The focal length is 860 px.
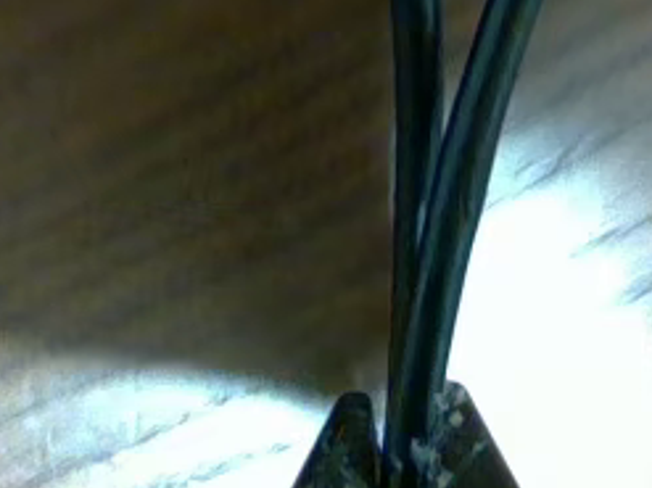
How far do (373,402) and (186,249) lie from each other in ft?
0.100

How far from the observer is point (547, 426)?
11.2cm

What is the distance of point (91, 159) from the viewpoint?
0.092 meters

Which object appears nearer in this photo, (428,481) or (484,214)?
(428,481)

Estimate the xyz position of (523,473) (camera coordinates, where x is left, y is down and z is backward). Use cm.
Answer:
(-2.6, 3.0, -11.5)

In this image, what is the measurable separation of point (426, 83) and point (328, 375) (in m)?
0.039

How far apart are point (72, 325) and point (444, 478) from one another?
0.159 feet

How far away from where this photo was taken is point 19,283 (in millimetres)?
98

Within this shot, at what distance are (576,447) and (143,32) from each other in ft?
0.249

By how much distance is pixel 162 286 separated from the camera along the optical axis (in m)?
0.099

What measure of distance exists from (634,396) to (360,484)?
0.168 feet

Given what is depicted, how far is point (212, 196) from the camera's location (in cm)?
9.5

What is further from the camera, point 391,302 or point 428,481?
point 391,302

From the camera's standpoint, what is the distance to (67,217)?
0.311ft

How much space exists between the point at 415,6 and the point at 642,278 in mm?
45

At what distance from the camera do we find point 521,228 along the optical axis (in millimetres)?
98

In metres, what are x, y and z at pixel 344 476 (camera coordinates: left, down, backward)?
(-0.002, 0.020, -0.078)

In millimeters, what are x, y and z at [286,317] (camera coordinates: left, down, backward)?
(4, 8, -102)

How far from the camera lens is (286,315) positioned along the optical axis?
102 millimetres

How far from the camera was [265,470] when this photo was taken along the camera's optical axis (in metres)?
0.113
